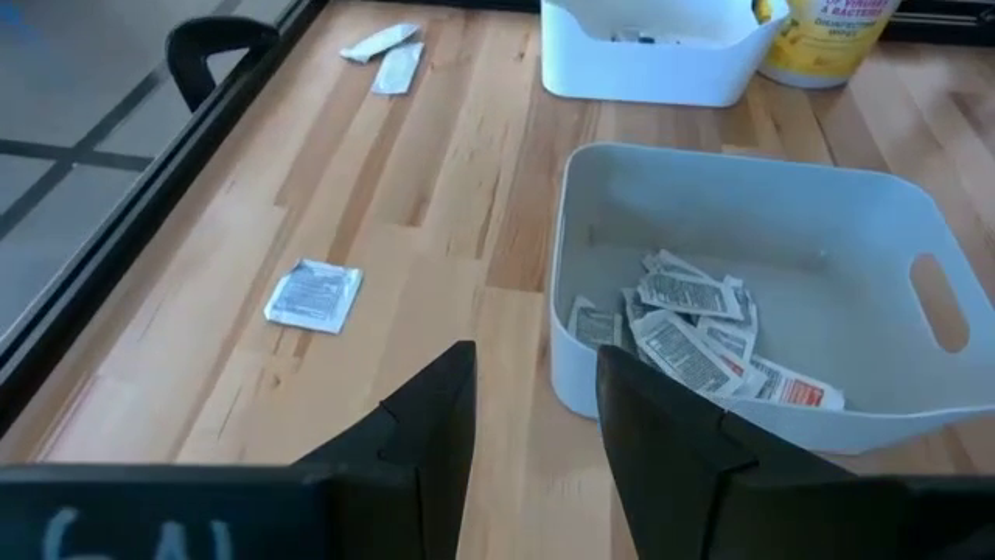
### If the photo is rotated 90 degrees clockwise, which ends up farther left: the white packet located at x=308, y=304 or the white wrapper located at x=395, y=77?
The white packet

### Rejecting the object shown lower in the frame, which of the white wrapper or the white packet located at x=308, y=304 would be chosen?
The white wrapper

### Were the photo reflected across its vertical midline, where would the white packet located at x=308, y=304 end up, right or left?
Right

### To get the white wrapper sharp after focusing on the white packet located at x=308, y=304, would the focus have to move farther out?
Yes

